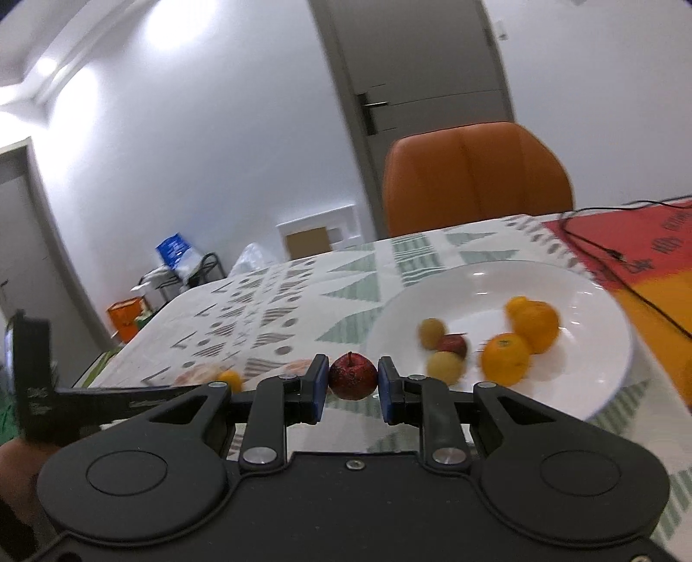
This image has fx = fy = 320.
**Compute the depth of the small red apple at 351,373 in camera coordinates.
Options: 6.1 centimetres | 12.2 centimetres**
12.2 centimetres

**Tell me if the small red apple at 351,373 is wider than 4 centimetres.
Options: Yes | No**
No

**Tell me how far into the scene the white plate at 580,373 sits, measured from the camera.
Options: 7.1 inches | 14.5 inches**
7.1 inches

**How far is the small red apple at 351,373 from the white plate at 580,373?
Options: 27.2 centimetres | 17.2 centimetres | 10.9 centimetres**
17.2 centimetres

